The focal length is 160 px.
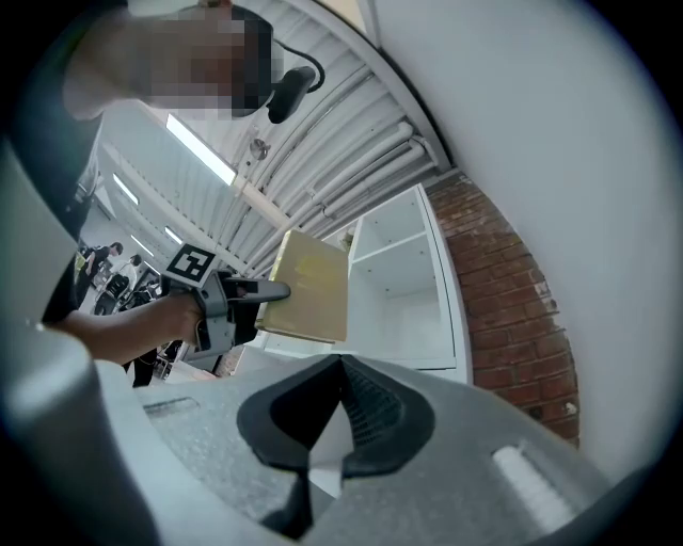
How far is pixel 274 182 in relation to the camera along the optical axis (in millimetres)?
1830

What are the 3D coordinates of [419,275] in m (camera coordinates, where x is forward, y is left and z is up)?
(0.538, -0.273, -0.015)

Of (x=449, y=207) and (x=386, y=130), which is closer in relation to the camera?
(x=449, y=207)

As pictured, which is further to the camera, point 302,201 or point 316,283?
point 302,201

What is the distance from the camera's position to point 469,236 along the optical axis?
0.662 meters

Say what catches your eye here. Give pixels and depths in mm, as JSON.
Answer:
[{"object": "shelf", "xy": [411, 287], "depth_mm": 598}, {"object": "book", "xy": [310, 285], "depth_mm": 333}]

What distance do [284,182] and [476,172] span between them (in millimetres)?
1955

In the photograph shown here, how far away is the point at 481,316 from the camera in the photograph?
44.9 centimetres

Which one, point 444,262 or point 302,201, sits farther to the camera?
point 302,201

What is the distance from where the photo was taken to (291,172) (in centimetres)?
168.2

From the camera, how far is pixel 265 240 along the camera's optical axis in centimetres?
274.2

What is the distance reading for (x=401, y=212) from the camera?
703 millimetres

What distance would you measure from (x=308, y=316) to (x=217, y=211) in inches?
128.31

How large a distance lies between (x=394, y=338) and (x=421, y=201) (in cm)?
51.3

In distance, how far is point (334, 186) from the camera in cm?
132.1

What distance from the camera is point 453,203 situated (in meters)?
0.867

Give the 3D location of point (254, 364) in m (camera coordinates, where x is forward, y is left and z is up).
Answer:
(0.811, 0.524, -0.551)

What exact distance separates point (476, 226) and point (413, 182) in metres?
0.757
